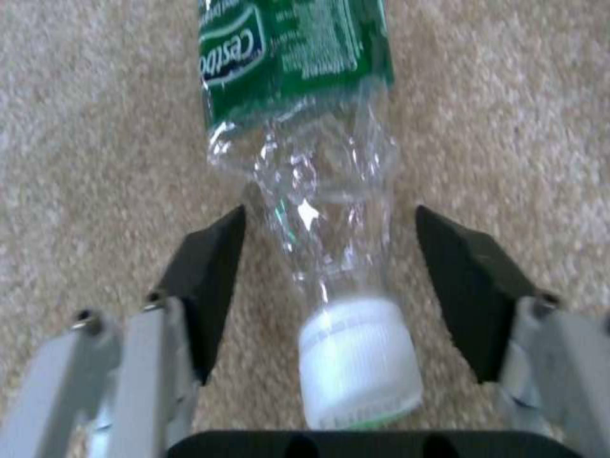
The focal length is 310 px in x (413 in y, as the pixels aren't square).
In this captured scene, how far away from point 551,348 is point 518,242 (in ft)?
0.254

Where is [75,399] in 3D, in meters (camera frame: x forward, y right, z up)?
(0.065, -0.049, -0.027)

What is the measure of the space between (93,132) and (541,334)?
19.5cm

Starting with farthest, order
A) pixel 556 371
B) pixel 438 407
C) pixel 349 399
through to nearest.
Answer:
1. pixel 438 407
2. pixel 349 399
3. pixel 556 371

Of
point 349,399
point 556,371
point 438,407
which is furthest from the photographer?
point 438,407

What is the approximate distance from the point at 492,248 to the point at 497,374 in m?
0.028

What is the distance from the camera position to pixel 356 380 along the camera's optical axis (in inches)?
3.80

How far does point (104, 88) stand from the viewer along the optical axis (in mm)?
164

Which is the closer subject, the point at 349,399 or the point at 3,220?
the point at 349,399

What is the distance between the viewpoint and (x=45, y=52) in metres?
0.171

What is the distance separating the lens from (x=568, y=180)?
5.47 inches

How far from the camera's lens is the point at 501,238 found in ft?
0.445

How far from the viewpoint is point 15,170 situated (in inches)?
6.12

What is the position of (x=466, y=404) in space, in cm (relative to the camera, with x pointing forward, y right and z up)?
(12.5, 6.5, -5.4)

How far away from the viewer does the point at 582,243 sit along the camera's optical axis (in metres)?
0.133

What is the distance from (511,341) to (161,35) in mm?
190

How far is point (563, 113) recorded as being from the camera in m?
0.145

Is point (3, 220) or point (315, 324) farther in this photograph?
point (3, 220)

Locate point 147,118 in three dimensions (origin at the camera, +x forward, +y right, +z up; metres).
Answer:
(0.158, -0.082, 0.043)

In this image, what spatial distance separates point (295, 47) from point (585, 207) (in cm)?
13.9

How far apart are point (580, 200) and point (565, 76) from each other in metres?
0.047

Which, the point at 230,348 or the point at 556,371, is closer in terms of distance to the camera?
the point at 556,371

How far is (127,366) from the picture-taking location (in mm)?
65
